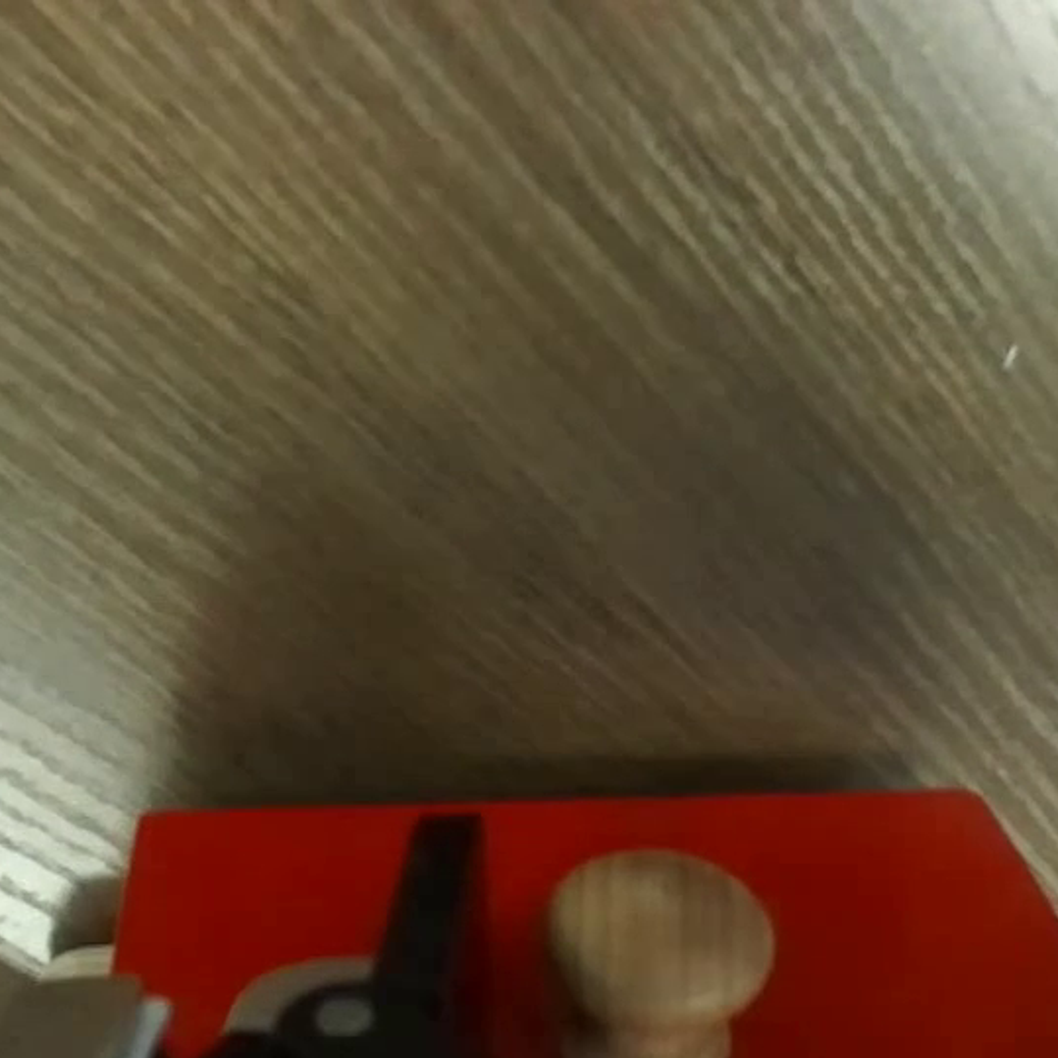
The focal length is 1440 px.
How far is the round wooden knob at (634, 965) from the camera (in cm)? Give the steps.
Physical size ≈ 2.4 cm
Opposite edges: (546, 922), (738, 1016)
Size in pixels = √((738 - 546)² + (1016 - 922)²) = 214 px
Distance = focal length · physical size / size in pixels = 1440 · 2.4 / 214 = 16.1 cm
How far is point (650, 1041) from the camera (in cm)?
15.4
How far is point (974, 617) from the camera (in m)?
0.204
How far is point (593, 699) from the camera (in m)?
0.202
